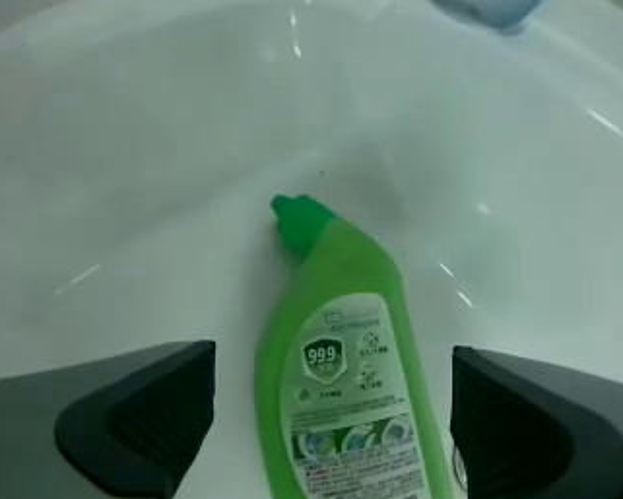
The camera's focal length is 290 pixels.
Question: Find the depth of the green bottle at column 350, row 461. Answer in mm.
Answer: 113 mm

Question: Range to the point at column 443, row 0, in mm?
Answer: 109 mm

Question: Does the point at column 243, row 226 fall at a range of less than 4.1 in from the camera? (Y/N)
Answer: N

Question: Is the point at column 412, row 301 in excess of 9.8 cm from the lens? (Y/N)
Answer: Y

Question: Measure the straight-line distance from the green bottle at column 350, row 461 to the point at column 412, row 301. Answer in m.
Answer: 0.106 m

